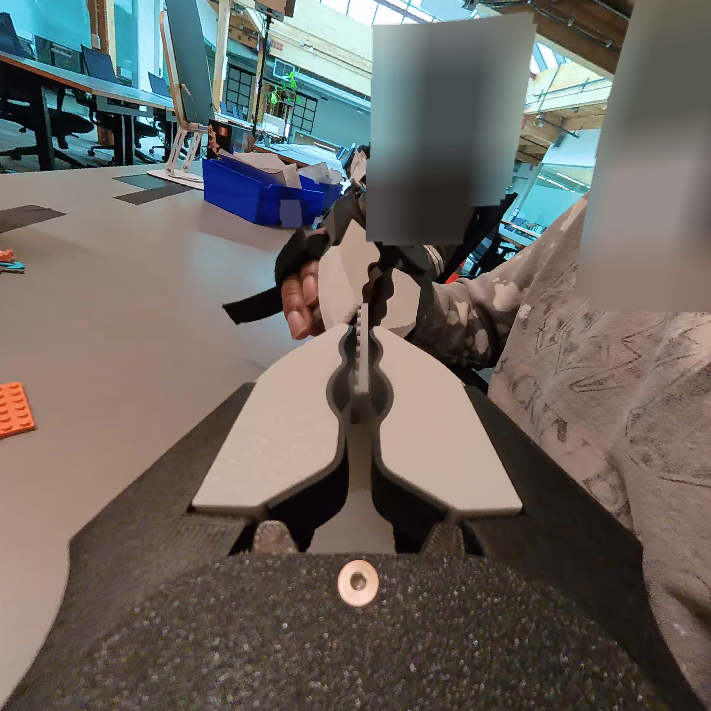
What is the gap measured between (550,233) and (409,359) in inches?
13.94

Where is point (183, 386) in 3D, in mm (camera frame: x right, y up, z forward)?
(-147, -27, 292)

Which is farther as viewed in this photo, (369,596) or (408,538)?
(408,538)

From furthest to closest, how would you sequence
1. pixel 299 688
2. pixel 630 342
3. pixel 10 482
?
pixel 630 342 → pixel 10 482 → pixel 299 688

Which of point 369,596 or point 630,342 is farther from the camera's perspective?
point 630,342

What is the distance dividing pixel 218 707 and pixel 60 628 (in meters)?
0.028

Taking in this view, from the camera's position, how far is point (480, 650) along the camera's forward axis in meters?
0.043

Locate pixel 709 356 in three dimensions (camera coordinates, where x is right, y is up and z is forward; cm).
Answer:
(20.1, -0.1, 18.3)

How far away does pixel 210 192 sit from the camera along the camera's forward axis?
0.897 metres

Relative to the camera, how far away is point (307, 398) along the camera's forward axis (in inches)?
3.53

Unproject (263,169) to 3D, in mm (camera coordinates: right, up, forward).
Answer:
(-229, 470, 845)

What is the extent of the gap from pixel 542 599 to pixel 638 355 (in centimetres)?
24.7

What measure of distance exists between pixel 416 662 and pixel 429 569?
0.44 inches

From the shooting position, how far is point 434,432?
0.079 meters

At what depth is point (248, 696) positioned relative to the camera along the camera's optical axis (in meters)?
0.040

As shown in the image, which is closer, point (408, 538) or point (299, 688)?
point (299, 688)

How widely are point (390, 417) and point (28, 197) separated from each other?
74.6cm

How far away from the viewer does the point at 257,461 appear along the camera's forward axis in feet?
0.238

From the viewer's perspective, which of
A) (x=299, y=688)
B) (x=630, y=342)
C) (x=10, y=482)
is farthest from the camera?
(x=630, y=342)

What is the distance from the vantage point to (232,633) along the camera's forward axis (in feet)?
0.146

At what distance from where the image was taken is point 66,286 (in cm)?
36.7

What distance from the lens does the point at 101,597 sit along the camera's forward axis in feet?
0.170

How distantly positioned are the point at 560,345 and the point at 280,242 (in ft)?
2.156
